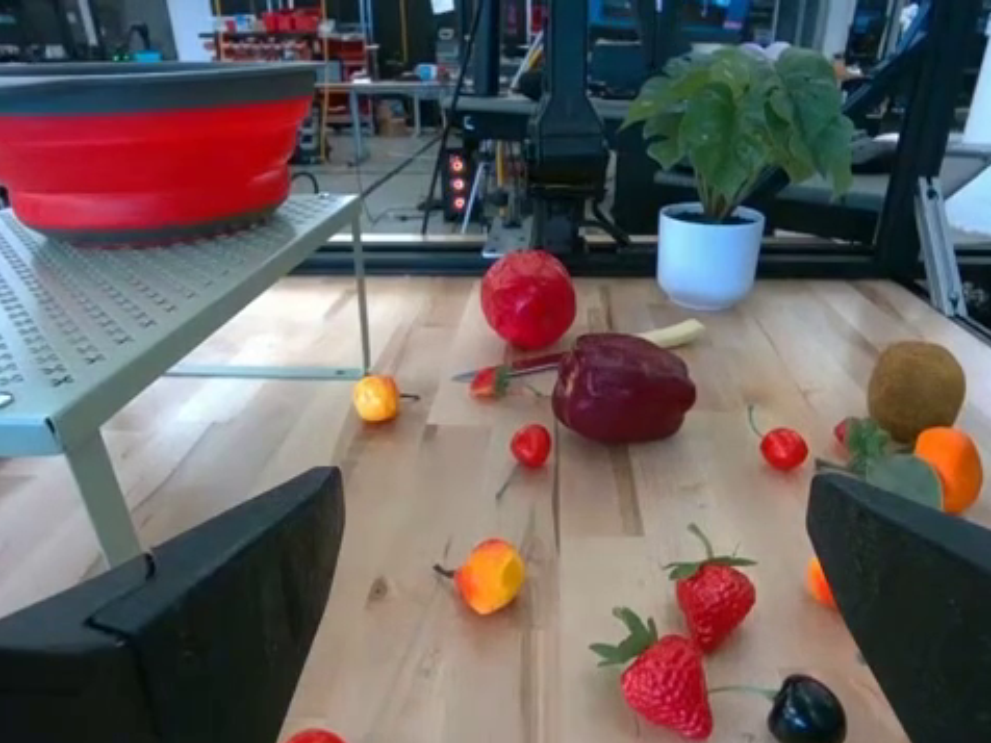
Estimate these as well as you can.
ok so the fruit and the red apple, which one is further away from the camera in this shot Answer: The red apple
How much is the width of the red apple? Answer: 0.076 metres
